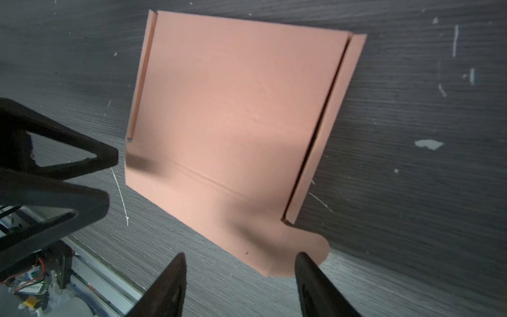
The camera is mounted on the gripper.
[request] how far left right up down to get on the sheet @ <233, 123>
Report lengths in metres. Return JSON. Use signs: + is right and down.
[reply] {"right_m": -0.004, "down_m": -0.055}
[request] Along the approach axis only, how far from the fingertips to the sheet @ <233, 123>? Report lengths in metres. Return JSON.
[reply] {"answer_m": 0.052}
